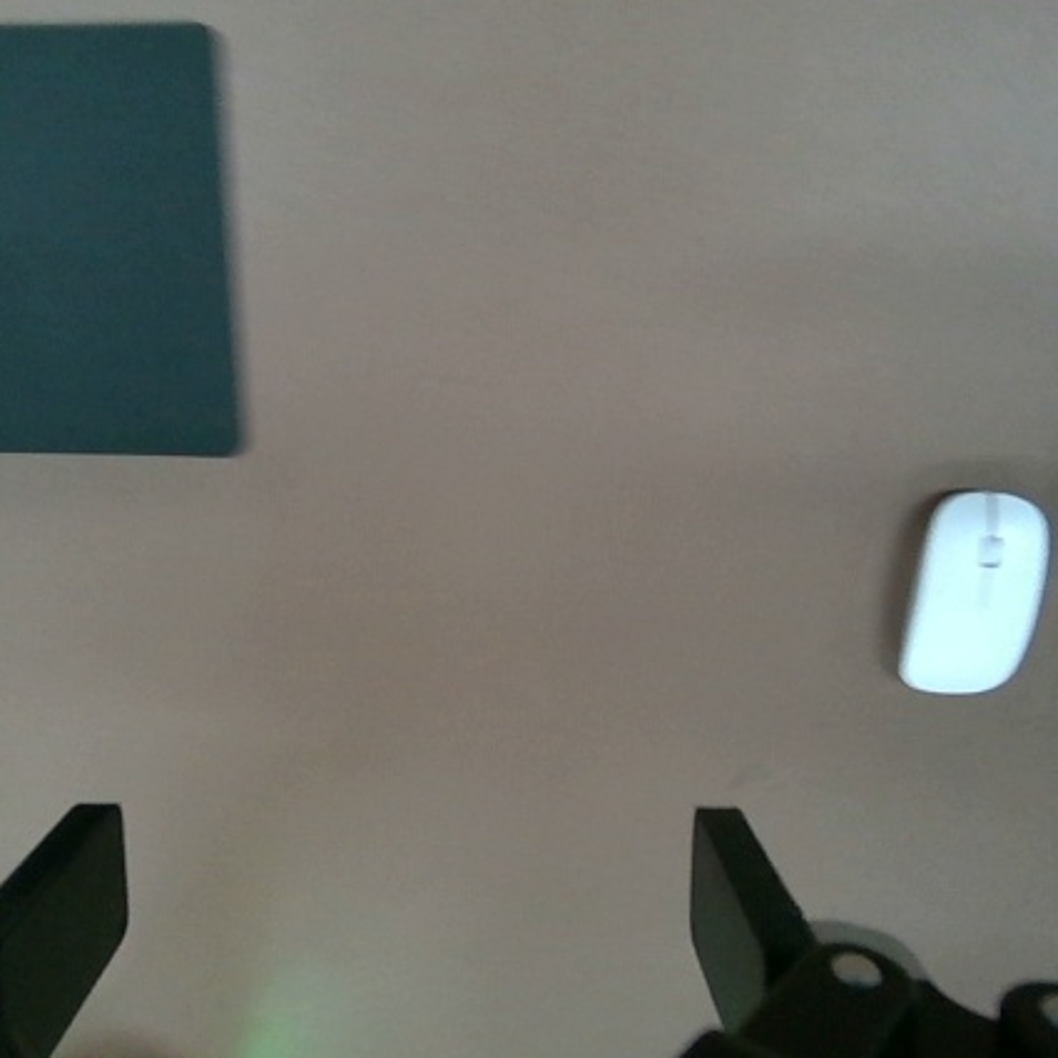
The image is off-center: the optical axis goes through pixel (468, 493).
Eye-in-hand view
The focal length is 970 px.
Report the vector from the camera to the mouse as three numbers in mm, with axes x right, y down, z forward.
(253, 49, 478)
